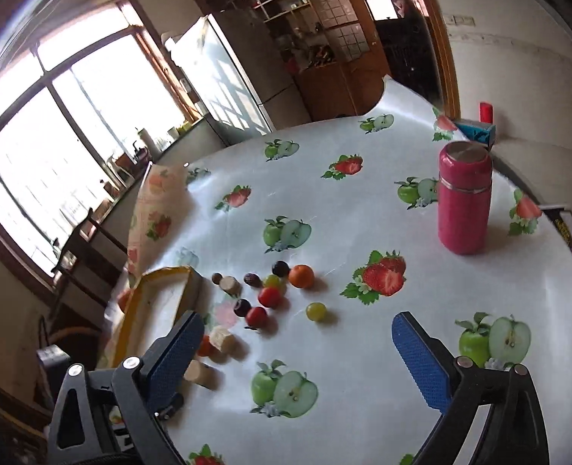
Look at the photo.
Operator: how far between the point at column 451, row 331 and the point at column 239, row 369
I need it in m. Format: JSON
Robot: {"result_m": 0.280}
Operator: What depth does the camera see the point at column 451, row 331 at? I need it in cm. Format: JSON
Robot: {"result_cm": 19.3}
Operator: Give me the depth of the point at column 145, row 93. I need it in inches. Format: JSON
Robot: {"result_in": 53.6}
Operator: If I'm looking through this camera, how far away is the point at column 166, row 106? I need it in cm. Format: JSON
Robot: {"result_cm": 153.3}
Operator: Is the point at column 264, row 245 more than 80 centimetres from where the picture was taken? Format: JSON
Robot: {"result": false}
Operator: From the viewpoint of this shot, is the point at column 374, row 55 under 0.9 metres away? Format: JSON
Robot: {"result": false}
